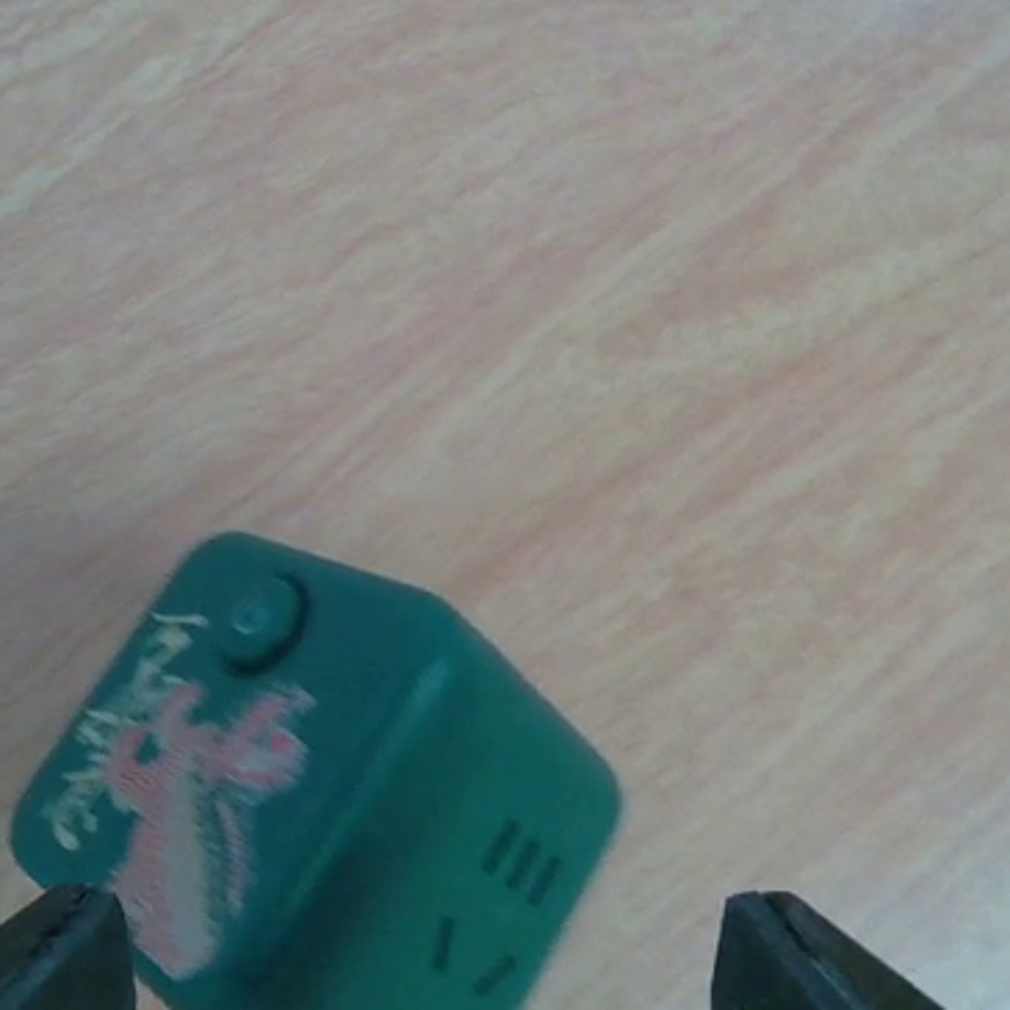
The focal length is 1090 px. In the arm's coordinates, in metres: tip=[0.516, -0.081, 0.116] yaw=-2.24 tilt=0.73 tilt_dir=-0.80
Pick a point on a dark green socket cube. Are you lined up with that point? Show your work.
Dark green socket cube: at (344, 823)
Spot straight below the gripper: (392, 928)
Gap right in the picture ≈ -0.006 m
Gap up in the picture ≈ 0.012 m
Picture right, in the arm's axes = (cos(yaw), sin(yaw)) = (cos(-2.24), sin(-2.24)) = (-0.620, -0.784)
Picture up, in the arm's axes = (-sin(yaw), cos(yaw)) = (0.784, -0.620)
Move = gap right × picture right + gap up × picture up = -0.006 × (-0.620, -0.784) + 0.012 × (0.784, -0.620) = (0.013, -0.003) m
Goal = tip + move = (0.516, -0.081) + (0.013, -0.003) = (0.529, -0.084) m
Distance to move = √(0.013² + (-0.003)²) = 0.013 m
Lined up (within 0.02 m)? 0.013 < 0.02, so yes
